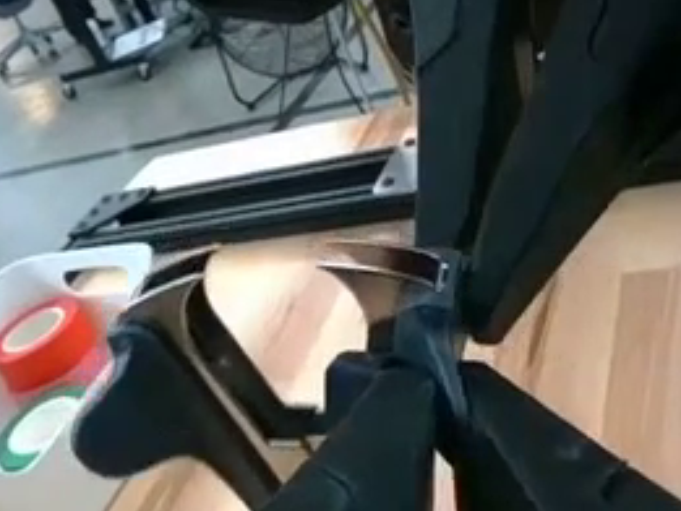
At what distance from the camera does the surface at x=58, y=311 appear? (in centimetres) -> Approximately 54.5 centimetres.
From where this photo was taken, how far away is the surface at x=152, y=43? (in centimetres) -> Approximately 422.6 centimetres.
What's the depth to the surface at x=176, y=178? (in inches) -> Approximately 31.6 inches.
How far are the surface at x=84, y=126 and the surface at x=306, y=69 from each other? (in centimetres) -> Approximately 116.0 centimetres.
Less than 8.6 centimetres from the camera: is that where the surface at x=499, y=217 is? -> No.
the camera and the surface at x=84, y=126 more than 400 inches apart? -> No.
